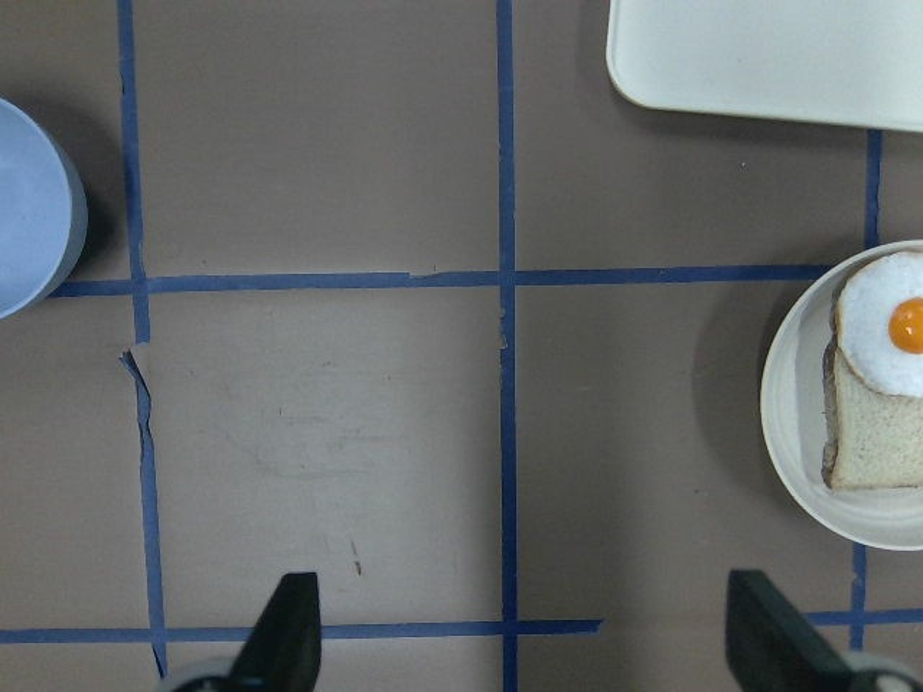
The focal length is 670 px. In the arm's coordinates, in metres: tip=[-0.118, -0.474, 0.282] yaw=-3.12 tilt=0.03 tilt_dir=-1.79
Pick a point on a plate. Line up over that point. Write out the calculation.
Plate: at (873, 518)
Going straight down, the gripper lands at: (481, 401)
Gap right in the image: about 0.261 m
Gap up in the image: about -0.080 m
Image right, in the arm's axes = (cos(yaw), sin(yaw)) = (cos(-3.12), sin(-3.12)) = (-1.000, -0.022)
Image up, in the arm's axes = (-sin(yaw), cos(yaw)) = (0.022, -1.000)
Move = gap right * image right + gap up * image up = 0.261 * (-1.000, -0.022) + (-0.080) * (0.022, -1.000) = (-0.263, 0.074) m
Goal = tip + move = (-0.118, -0.474) + (-0.263, 0.074) = (-0.381, -0.400) m
Distance to move = sqrt((-0.263)^2 + 0.074^2) = 0.273 m
Lined up to begin with (within 0.02 m)? 0.273 >= 0.02, so no
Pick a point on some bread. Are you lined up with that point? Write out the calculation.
Bread: at (873, 450)
Going straight down, the gripper lands at: (481, 401)
Gap right in the image: about 0.253 m
Gap up in the image: about -0.031 m
Image right, in the arm's axes = (cos(yaw), sin(yaw)) = (cos(-3.12), sin(-3.12)) = (-1.000, -0.022)
Image up, in the arm's axes = (-sin(yaw), cos(yaw)) = (0.022, -1.000)
Move = gap right * image right + gap up * image up = 0.253 * (-1.000, -0.022) + (-0.031) * (0.022, -1.000) = (-0.254, 0.025) m
Goal = tip + move = (-0.118, -0.474) + (-0.254, 0.025) = (-0.372, -0.449) m
Distance to move = sqrt((-0.254)^2 + 0.025^2) = 0.255 m
Lined up (within 0.02 m)? 0.255 >= 0.02, so no
